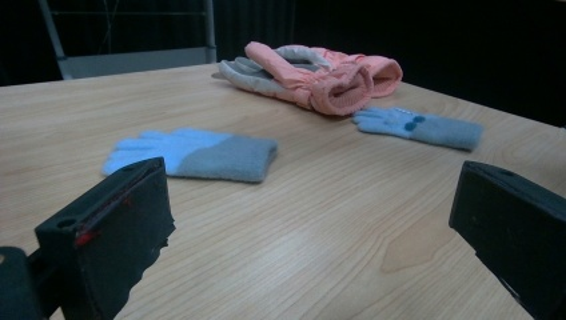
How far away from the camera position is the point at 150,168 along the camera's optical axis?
3.16 inches

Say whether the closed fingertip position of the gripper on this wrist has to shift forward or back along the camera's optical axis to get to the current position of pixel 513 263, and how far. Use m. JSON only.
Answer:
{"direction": "back", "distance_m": 0.044}

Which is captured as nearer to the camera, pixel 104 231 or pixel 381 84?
pixel 104 231

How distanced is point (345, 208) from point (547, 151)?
0.258m

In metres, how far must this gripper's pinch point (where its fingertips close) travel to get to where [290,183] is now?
0.113

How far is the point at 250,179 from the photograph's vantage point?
8.68 inches

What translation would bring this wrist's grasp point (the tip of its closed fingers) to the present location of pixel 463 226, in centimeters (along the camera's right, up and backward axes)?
(4.3, -1.3, 2.8)

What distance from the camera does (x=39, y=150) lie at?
24.6 centimetres

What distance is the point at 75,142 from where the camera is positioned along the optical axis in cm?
26.2

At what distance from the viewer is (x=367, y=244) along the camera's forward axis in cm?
17.4

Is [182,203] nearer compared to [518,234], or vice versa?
[518,234]

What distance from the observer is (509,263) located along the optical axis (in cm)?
6.9

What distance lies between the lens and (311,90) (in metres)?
0.330

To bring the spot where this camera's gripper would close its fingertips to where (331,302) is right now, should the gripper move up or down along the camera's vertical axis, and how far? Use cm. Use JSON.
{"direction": "down", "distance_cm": 6.3}

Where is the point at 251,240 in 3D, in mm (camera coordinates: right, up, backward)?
(-18, -48, -172)

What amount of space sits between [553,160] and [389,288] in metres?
0.260

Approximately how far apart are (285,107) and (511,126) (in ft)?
0.928

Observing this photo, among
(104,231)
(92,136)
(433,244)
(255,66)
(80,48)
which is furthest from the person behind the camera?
(80,48)

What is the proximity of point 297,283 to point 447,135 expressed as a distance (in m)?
0.230

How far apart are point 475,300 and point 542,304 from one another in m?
0.102

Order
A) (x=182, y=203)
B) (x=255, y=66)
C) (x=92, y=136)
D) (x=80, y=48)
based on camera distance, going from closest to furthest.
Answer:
(x=182, y=203)
(x=92, y=136)
(x=255, y=66)
(x=80, y=48)

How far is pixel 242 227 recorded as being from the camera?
0.595ft

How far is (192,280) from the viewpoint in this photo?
0.482 feet

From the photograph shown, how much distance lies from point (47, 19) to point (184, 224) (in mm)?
1551

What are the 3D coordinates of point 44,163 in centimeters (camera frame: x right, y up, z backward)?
(-19.0, -0.3, -23.0)

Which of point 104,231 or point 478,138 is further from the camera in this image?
point 478,138

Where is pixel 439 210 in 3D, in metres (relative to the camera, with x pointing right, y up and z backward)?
(0.114, -0.036, -0.207)
